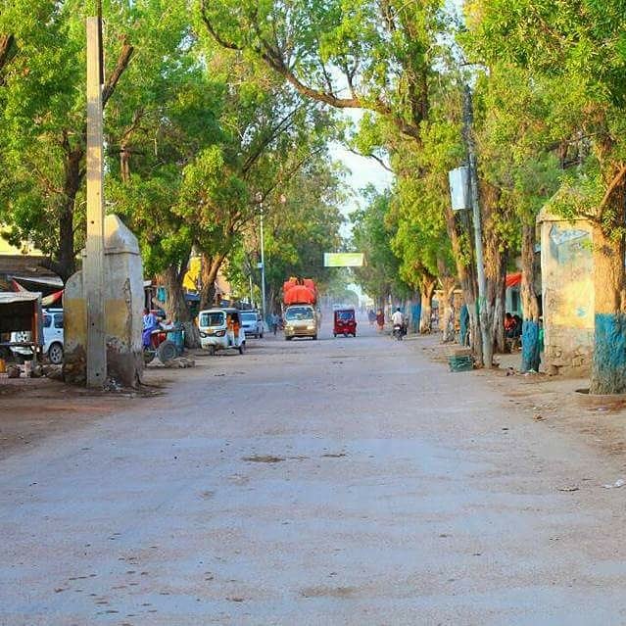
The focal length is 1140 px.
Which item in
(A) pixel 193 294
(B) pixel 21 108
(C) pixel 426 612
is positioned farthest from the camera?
(A) pixel 193 294

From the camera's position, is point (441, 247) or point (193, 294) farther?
point (193, 294)

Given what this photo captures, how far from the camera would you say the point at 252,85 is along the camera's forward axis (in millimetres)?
35250

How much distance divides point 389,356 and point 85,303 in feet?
62.4

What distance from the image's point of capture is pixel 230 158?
4825 centimetres

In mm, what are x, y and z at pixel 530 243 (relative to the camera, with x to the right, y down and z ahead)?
(6319, -2021, 33031)

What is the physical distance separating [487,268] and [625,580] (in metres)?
29.2

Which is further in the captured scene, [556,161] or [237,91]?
[237,91]

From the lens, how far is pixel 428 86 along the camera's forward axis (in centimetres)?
3316

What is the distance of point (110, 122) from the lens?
3691 cm

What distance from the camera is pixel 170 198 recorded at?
4247 centimetres

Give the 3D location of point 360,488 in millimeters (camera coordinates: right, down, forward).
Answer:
(459, 1713, 11102)

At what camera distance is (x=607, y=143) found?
1936 centimetres

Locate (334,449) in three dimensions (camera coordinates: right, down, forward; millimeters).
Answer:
(273, 1726, 14406)

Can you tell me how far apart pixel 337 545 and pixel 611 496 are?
132 inches

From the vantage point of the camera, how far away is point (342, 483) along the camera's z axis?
37.5 ft

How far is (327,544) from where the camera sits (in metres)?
8.35

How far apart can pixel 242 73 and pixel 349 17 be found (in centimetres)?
1389

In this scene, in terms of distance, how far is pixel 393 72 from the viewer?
32.2m

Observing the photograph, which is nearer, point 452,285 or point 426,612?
point 426,612

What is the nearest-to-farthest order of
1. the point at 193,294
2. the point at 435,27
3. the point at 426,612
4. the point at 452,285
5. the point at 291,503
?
the point at 426,612
the point at 291,503
the point at 435,27
the point at 452,285
the point at 193,294

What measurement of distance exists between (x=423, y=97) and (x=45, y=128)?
39.8ft

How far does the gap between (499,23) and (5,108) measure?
1165 cm
